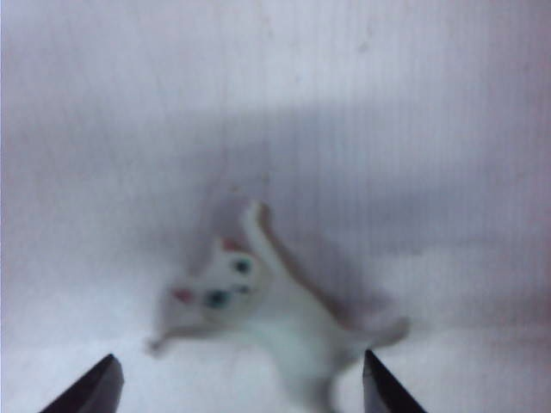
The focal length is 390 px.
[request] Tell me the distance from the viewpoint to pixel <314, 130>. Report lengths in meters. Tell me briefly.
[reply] 0.103 m or so.
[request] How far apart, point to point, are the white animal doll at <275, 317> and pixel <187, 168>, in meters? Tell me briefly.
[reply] approx 0.049 m
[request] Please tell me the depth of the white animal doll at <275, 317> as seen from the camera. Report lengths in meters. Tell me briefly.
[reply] I'd say 0.113 m.
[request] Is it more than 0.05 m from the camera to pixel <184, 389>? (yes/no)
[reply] Yes
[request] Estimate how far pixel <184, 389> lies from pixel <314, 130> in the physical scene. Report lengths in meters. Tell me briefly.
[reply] Somewhere around 0.085 m.
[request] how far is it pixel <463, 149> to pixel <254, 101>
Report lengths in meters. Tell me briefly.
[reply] About 0.056 m.
